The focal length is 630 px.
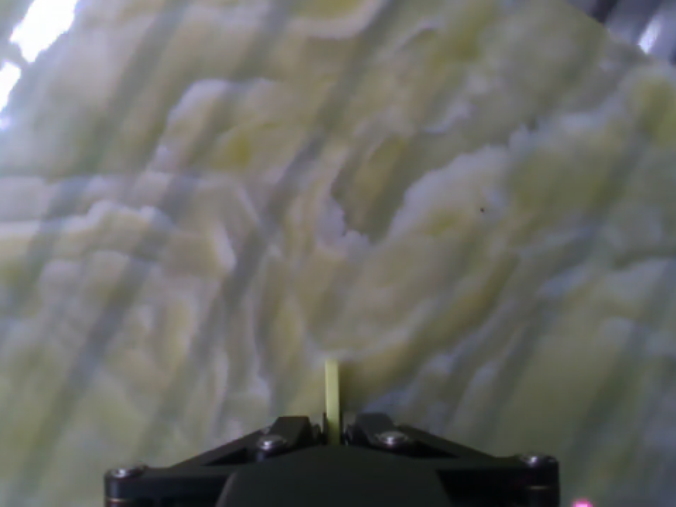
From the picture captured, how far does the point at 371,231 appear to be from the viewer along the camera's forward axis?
10.42 inches

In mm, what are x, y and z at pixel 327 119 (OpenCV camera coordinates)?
(-4, -56, 265)

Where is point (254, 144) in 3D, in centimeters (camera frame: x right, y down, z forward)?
(-3.5, -4.6, 26.6)

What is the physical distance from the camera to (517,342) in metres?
0.263

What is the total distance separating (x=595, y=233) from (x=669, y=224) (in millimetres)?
31

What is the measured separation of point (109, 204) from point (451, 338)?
0.503 ft

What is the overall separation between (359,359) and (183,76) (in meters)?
0.139

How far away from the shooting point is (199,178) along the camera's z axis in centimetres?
26.7

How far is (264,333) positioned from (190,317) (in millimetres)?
31

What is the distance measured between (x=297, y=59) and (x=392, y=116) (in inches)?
1.81

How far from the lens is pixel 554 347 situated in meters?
0.263

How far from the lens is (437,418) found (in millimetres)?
264

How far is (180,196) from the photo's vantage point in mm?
267

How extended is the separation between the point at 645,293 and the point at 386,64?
0.143m

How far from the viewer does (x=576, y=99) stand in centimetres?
26.3

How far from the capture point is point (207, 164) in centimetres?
26.7

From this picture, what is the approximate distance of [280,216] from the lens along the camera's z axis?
266mm

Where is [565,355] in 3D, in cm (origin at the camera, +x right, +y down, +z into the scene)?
(9.4, 4.2, 26.3)
